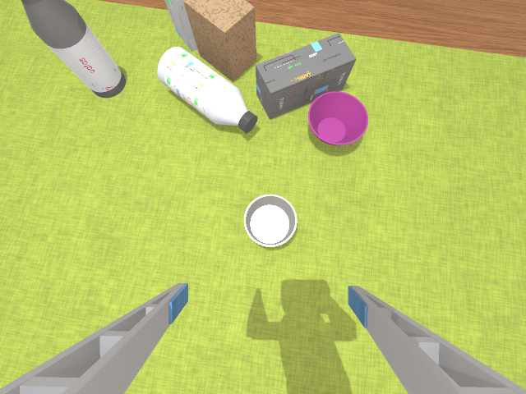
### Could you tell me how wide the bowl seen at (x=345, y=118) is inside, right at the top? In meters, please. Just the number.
0.083

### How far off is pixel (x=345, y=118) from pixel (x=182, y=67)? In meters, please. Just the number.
0.257

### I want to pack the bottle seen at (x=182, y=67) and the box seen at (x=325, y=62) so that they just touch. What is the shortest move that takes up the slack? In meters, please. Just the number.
0.024

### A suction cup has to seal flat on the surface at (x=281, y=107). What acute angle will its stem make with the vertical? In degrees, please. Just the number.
90

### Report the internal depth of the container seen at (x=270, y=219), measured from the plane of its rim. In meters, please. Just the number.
0.034

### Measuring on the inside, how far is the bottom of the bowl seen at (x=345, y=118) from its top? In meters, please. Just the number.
0.037

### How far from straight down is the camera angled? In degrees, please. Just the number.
15

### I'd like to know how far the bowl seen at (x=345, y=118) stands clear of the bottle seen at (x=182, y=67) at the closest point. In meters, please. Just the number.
0.074

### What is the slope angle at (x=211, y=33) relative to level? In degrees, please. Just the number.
90

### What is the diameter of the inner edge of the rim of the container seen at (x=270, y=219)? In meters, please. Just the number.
0.065

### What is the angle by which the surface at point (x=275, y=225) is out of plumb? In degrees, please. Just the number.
90

